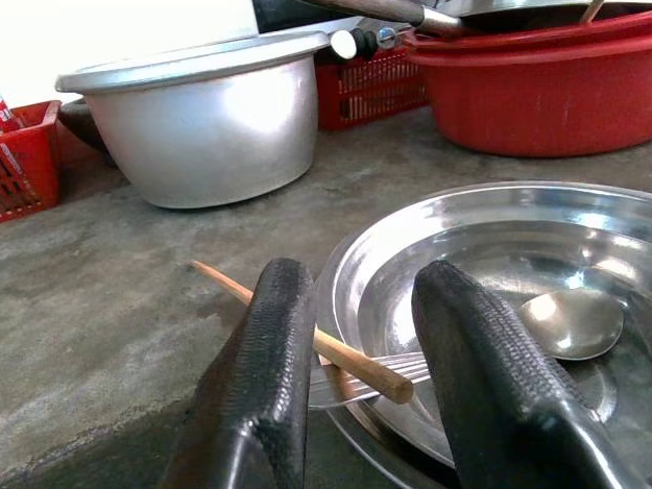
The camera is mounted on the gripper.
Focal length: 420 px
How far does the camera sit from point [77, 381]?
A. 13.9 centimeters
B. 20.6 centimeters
B.
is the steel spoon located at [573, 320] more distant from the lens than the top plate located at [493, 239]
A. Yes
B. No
B.
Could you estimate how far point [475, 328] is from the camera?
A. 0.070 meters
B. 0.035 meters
A.
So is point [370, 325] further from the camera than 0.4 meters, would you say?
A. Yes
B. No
B.
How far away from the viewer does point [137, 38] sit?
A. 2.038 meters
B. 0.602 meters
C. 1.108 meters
B.
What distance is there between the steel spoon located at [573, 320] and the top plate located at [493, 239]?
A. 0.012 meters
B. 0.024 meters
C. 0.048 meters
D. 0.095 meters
C.
